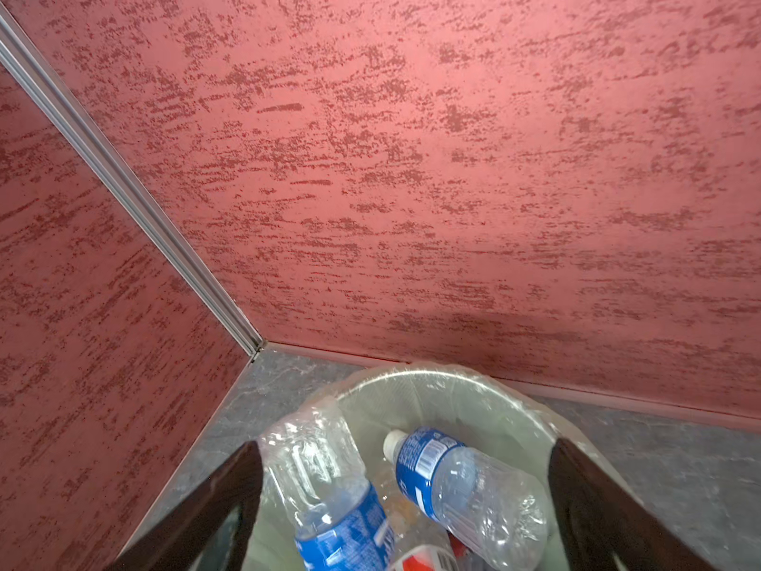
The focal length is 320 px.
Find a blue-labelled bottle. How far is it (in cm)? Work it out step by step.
Location: (443, 475)
Opposite edges: (442, 526), (496, 458)
Size in pixels = sqrt((496 - 442)^2 + (526 - 458)^2) = 87 px
True size ≈ 6.9 cm
Distance from the camera = focal length * true size / size in pixels = 320 * 6.9 / 87 = 25.4 cm
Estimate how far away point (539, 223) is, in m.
0.360
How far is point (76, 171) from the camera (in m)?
0.490
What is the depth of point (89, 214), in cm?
50.6
